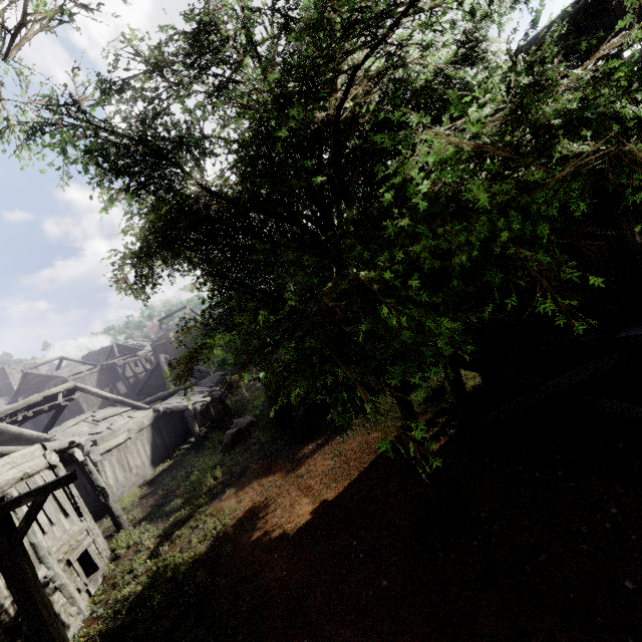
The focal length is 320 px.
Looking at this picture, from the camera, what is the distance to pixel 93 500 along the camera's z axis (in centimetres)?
1545

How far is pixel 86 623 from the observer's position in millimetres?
8891

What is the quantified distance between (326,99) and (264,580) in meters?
10.2

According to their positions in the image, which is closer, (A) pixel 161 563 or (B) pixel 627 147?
(B) pixel 627 147

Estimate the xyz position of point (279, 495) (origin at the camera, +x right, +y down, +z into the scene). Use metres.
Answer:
(-1.48, 6.17, 11.38)

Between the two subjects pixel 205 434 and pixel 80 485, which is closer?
pixel 80 485

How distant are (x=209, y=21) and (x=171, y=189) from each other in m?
2.54

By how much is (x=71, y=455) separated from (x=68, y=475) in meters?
8.80

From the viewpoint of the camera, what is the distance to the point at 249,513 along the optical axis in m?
11.0

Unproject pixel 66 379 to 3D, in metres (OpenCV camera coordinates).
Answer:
(-30.42, 7.02, 38.41)

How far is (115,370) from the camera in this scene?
4534 cm

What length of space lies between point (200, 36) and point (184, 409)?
63.9 ft

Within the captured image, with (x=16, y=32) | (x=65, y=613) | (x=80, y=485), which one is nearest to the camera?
(x=16, y=32)

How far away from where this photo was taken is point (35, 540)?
28.8ft

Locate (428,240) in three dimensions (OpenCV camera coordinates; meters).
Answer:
(0.83, -0.62, 2.46)

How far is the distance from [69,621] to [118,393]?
4147cm

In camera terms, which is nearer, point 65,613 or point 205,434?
point 65,613

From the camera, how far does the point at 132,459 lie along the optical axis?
17.6 meters

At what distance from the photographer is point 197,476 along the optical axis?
1500cm

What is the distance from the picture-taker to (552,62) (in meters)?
5.35

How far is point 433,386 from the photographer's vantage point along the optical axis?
13.9 meters

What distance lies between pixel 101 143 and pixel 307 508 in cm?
1042

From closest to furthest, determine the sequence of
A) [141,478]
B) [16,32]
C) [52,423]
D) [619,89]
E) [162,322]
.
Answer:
[619,89]
[16,32]
[141,478]
[52,423]
[162,322]
